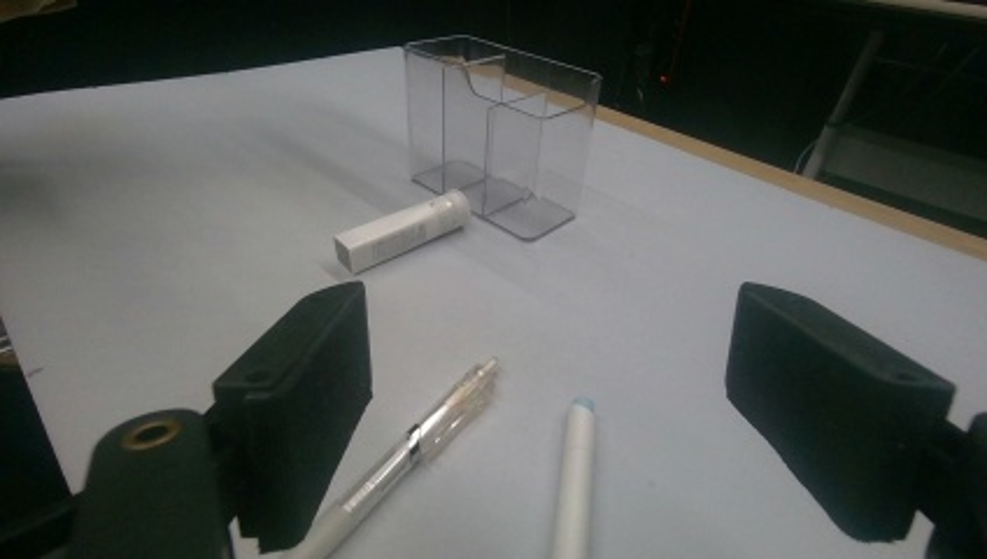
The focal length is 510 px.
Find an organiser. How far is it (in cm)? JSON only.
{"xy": [501, 138], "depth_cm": 31.6}
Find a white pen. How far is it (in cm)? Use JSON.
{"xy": [571, 534], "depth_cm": 17.4}
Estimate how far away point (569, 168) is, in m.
0.335
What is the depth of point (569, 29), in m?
1.625
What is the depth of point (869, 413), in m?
0.065
